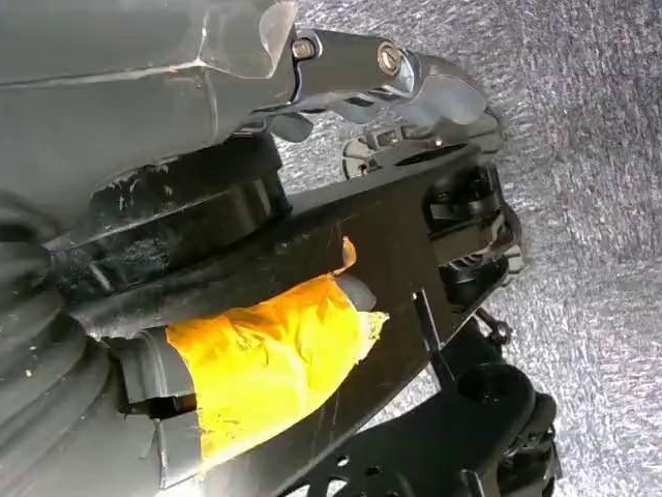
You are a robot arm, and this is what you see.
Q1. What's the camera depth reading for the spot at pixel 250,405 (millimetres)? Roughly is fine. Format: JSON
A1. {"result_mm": 84}

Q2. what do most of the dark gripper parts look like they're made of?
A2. black plastic or metal

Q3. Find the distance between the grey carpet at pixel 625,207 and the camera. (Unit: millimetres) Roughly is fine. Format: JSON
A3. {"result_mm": 333}

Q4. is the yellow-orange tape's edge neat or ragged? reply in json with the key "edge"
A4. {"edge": "ragged"}

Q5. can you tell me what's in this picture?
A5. a close-up of black and grey robot gripper parts, with a piece of bright yellow-orange tape stuck on, over a speckled grey surface.

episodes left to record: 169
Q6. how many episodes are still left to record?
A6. 169 episodes

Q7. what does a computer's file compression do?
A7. it makes files smaller so they take up less storage and are quicker to send.

